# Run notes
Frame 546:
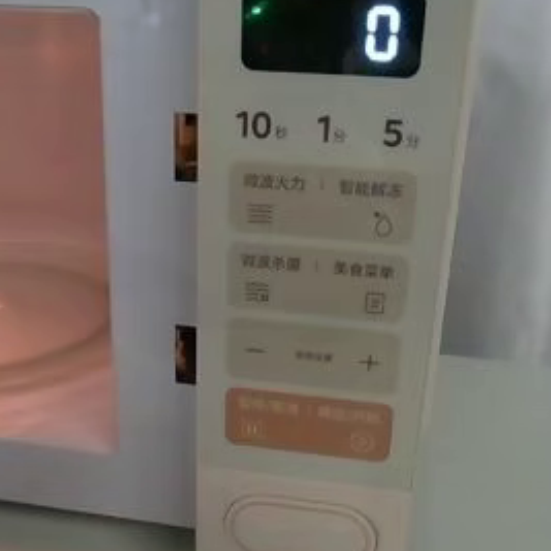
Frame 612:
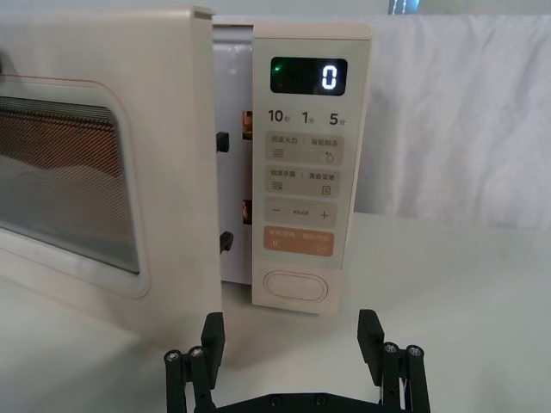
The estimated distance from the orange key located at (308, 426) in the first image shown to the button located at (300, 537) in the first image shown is 0.048 metres.
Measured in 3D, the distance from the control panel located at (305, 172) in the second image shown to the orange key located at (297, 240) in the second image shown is 0.060 metres.
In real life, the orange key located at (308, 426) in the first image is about 0.059 metres long.
